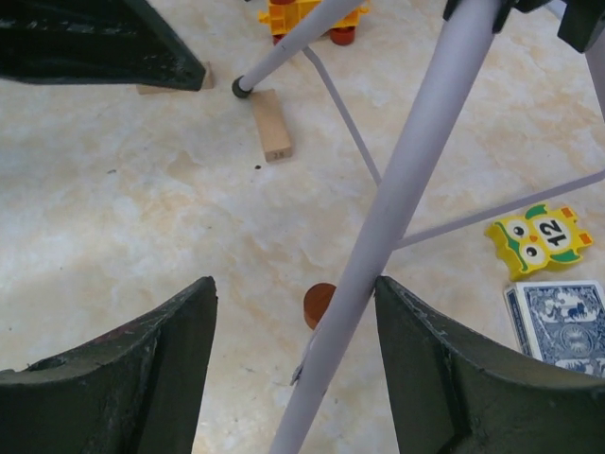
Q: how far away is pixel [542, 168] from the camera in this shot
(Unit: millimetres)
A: About 370 mm
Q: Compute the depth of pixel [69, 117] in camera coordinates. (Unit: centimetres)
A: About 40.6 cm
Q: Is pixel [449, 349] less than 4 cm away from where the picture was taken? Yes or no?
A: No
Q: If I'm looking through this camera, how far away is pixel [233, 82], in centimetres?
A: About 40.9 cm
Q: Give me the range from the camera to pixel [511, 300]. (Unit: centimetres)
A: About 30.2 cm
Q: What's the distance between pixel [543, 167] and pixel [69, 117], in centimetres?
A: About 45.7 cm
